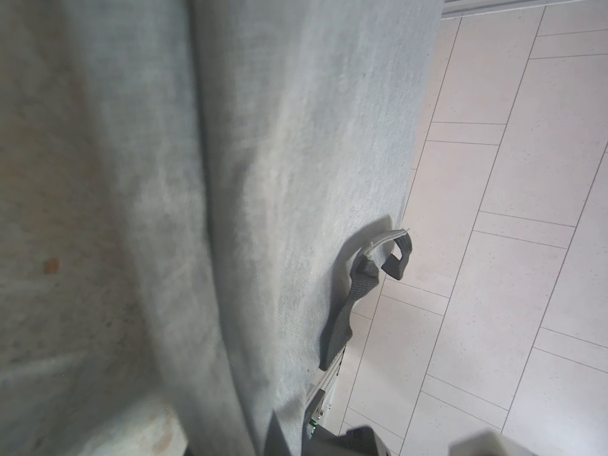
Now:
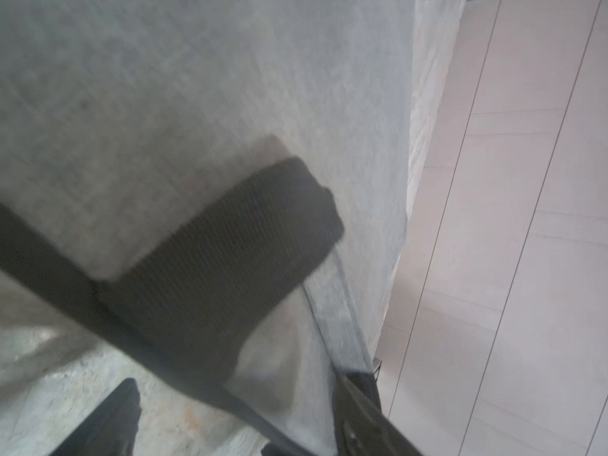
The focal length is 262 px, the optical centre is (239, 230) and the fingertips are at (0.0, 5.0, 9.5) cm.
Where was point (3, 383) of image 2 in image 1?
[64, 338]
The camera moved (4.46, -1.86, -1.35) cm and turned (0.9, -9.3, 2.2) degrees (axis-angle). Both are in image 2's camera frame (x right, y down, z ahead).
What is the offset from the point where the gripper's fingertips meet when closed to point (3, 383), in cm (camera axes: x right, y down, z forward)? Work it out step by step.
Same point in image 1: (64, 338)
Lens distortion: small
Corrected for the turn = (64, 338) rotated by (-0.9, 9.3, -2.2) degrees = (123, 339)
Parallax in x = 123 − 3 = 120 px
Pixels from centre = 123 − 239 = -116 px
Depth = (focal length × move right − pixels from centre × move ahead) ÷ parallax = (262 × 4.46 − (-116) × (-1.35)) ÷ 120 = (1168.52 − 156.6) ÷ 120 = 1011.92 ÷ 120 = 8.4 cm
Right of the camera ≈ -7.6 cm
Down from the camera ≈ 4.6 cm
From the fingertips = (right, down, depth) − fingertips = (-7.6, 4.6, 8.4) − (0.0, 5.0, 9.5) = (-7.6, -0.4, -1.1) cm
Would the fingertips close on that exact spot? no
